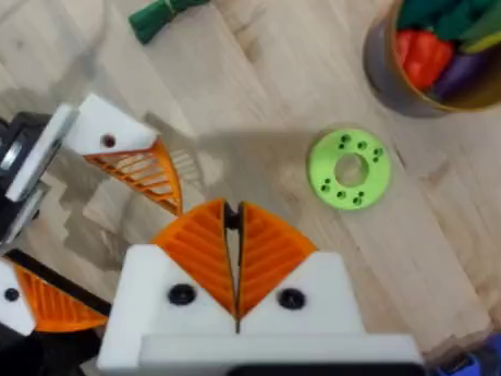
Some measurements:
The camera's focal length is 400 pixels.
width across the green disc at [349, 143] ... 3.5 inches
